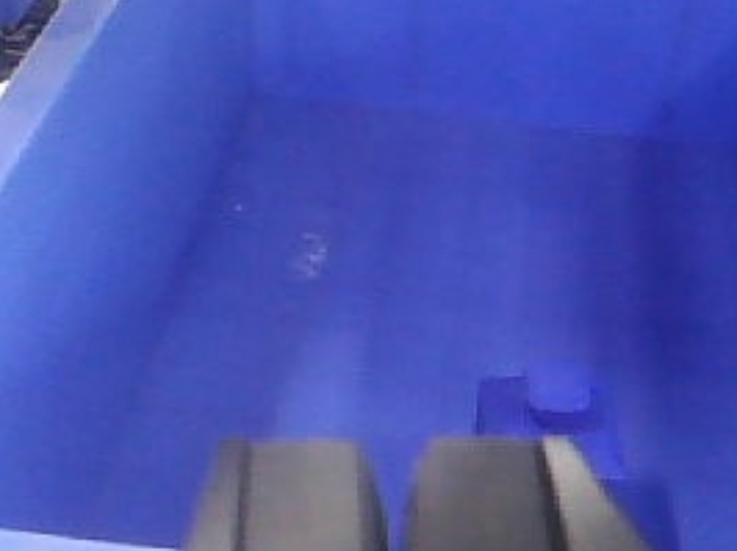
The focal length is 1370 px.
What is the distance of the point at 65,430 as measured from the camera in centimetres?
46.5

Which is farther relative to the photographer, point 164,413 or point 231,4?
point 231,4

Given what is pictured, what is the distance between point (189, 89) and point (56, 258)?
16.4 centimetres

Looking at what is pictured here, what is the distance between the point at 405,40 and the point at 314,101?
0.199 ft

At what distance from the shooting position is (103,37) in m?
0.462

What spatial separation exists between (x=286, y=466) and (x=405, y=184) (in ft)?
1.823

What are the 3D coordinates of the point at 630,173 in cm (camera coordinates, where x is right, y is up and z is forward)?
(12.9, 5.1, 67.2)

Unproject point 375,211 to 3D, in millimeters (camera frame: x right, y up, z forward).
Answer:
(3, 30, 643)

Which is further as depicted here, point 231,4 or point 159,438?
point 231,4

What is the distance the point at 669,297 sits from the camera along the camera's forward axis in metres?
0.600

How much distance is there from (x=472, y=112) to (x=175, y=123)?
0.191m

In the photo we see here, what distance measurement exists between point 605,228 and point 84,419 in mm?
269

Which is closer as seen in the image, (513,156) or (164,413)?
(164,413)

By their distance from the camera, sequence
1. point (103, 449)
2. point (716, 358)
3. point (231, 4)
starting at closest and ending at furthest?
point (103, 449) → point (716, 358) → point (231, 4)

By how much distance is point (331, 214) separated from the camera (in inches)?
25.22

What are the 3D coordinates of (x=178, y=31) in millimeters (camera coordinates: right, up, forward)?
(-78, 100, 559)

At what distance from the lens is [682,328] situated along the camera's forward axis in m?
0.586

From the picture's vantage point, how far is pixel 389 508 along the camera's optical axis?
0.518 metres

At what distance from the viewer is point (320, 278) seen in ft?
1.984

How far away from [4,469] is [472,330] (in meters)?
0.227

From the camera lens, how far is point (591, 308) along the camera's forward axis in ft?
1.947

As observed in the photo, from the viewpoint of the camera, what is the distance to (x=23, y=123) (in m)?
0.412

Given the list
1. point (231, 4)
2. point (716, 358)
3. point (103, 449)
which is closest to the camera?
point (103, 449)
